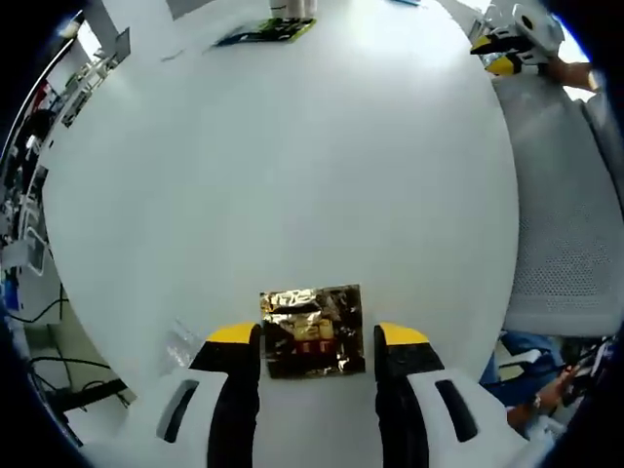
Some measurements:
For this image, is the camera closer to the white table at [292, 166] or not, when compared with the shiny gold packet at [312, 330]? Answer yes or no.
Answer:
no
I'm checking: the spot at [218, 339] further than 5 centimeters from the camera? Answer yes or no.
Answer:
yes
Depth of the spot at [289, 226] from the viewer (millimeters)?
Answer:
138 millimeters
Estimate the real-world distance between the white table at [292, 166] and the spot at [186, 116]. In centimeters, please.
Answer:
14.4 centimeters
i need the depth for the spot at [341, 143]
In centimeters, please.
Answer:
15.2 centimeters
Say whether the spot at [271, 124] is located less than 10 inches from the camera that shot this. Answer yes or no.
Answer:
yes
